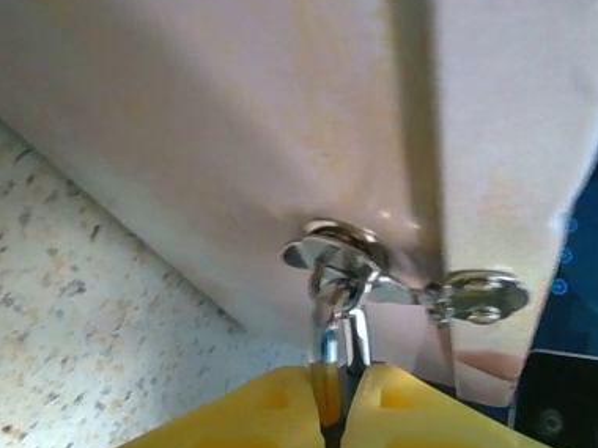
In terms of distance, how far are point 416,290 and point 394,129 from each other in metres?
0.042

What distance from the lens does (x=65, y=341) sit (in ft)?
0.430

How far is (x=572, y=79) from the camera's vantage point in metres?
0.048

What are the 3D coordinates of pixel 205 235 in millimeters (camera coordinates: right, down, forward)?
(-18, 2, 118)

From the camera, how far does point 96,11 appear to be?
0.062 m

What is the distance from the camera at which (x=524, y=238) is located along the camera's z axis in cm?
7.3

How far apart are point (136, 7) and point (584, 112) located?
0.043m

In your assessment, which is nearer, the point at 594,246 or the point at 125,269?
the point at 125,269

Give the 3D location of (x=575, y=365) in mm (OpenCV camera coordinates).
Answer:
(82, 42, 182)

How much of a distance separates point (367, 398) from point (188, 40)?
0.160 ft

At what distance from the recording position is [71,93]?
0.082 meters

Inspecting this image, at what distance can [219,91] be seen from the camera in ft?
0.224

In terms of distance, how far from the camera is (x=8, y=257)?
0.112m

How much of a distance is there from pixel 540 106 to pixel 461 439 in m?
0.039

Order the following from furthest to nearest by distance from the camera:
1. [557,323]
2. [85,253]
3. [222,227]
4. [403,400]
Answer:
1. [557,323]
2. [85,253]
3. [222,227]
4. [403,400]

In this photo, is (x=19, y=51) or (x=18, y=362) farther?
(x=18, y=362)

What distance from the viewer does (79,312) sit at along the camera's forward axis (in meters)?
0.133

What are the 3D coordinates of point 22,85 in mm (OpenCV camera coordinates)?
(-38, -19, 85)

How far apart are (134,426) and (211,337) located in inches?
1.51

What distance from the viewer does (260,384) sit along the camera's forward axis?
0.086 meters

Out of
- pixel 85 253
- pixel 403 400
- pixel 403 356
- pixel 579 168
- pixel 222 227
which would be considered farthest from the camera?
pixel 403 356

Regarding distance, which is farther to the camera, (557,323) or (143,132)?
(557,323)
